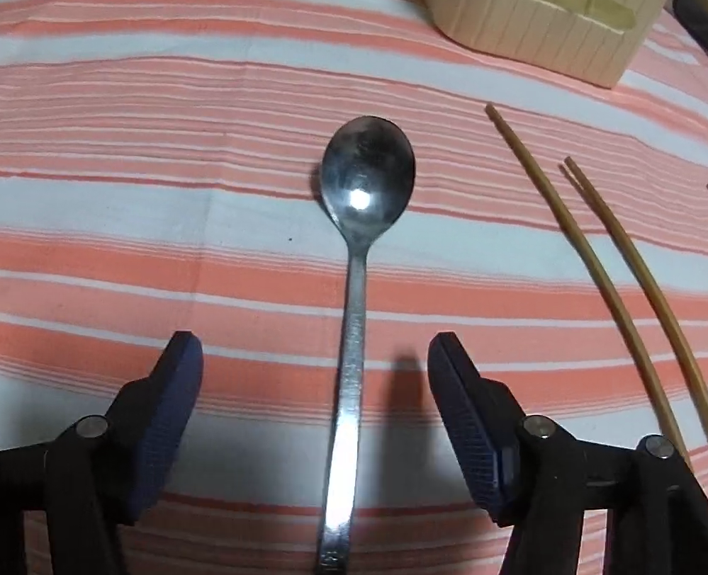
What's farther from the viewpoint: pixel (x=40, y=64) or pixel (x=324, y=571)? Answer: pixel (x=40, y=64)
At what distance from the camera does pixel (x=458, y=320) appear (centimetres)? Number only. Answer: 15
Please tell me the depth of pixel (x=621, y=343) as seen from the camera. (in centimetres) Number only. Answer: 16
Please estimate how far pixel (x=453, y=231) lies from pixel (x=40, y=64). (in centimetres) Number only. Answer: 23
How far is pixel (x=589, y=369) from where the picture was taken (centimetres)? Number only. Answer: 15
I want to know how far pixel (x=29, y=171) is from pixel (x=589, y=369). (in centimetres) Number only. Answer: 24
